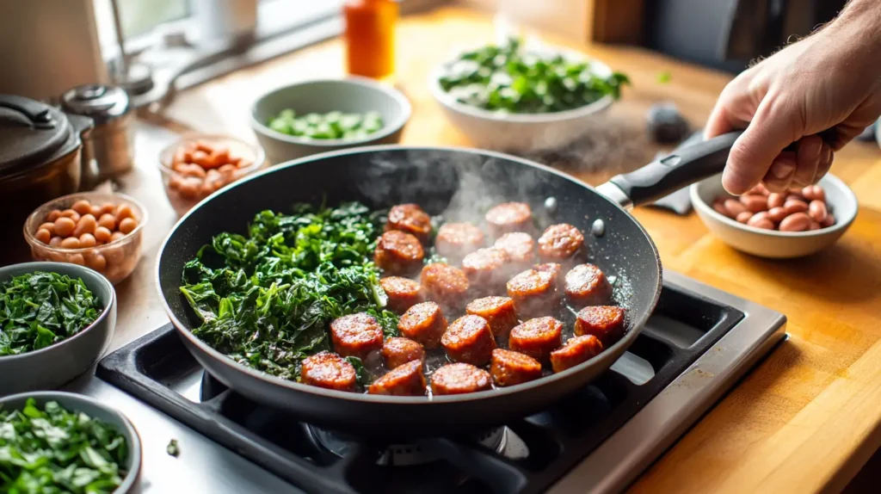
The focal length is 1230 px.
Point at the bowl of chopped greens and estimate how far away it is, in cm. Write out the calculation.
Pixel: (524, 95)
Opposite edges: (433, 93), (619, 97)
Size in the image = sqrt((619 - 433)^2 + (97 - 93)^2) = 186 px
Actual size ≈ 16.9 cm
Distance = focal length * actual size / size in the image = 1230 * 16.9 / 186 = 111.8 cm
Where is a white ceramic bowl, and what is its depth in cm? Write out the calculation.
Pixel: (523, 123)
Opposite edges: (449, 120), (602, 118)
Size in the image = sqrt((602 - 449)^2 + (120 - 118)^2) = 153 px
Actual size ≈ 13.5 cm
Distance = focal length * actual size / size in the image = 1230 * 13.5 / 153 = 108.5 cm
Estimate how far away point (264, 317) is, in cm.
81.2
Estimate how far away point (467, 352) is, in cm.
80.2
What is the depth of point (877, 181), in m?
1.069
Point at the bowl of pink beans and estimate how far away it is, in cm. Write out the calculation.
Pixel: (776, 217)
Opposite edges: (699, 215), (855, 217)
Size in the image = sqrt((855 - 699)^2 + (217 - 215)^2) = 156 px
Actual size ≈ 12.1 cm
Distance = focal length * actual size / size in the image = 1230 * 12.1 / 156 = 95.4 cm
